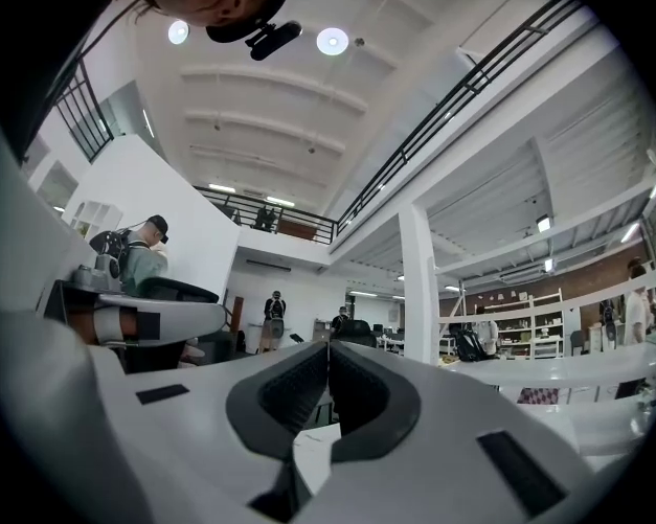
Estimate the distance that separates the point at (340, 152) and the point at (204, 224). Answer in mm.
About 4406 mm
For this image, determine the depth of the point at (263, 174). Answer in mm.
About 5214 mm
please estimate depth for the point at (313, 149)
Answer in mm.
About 3905 mm
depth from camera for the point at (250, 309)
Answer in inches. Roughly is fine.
About 144 in
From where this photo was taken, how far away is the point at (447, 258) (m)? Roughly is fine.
About 2.89 m
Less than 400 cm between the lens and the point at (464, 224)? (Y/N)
Y
